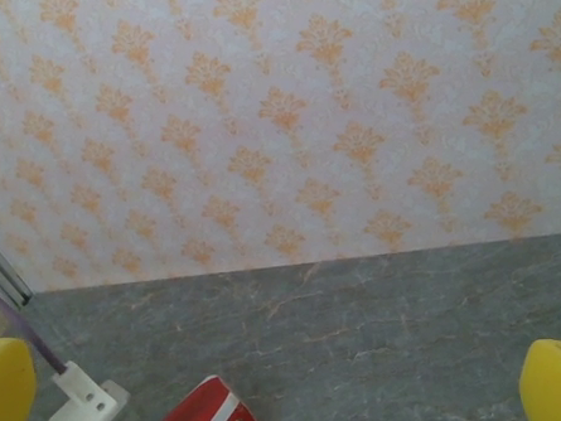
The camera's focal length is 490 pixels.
1. Estimate the distance from the camera to point x=206, y=232.
Roughly 70.9 centimetres
2. For this image, determine the depth of point x=38, y=179.
Roughly 74.1 centimetres
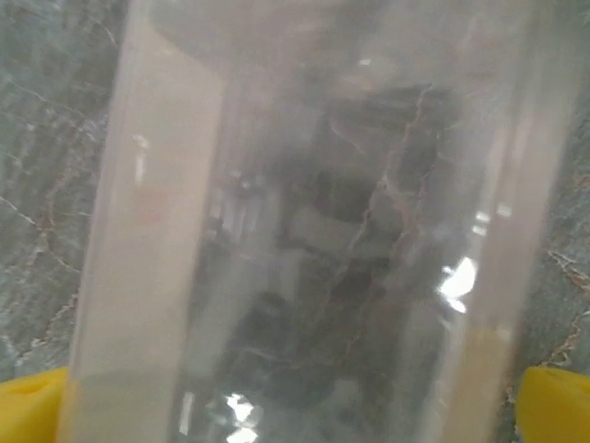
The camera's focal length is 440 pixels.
3. Estimate the distance from the camera to point x=528, y=391.
Roughly 8.9 centimetres
4. For this image, determine the depth of point x=418, y=385.
Roughly 10.8 centimetres
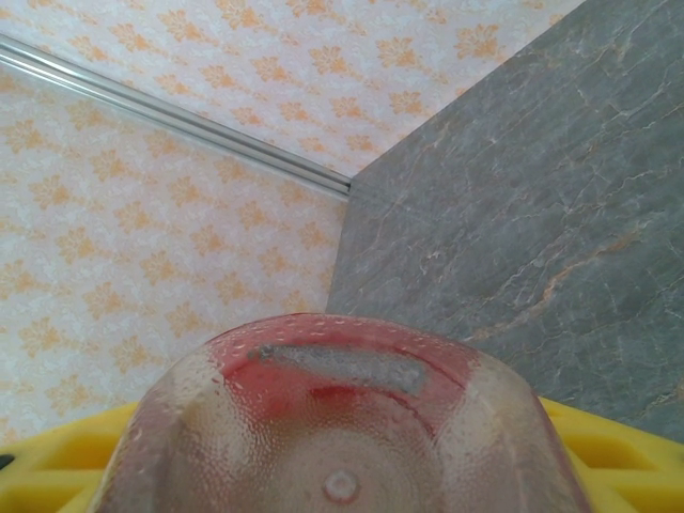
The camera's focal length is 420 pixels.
5. Estimate the distance from the camera to point x=133, y=477.
Roughly 5.8 centimetres
6. For this image, determine the depth of point x=206, y=220.
Roughly 73.9 centimetres
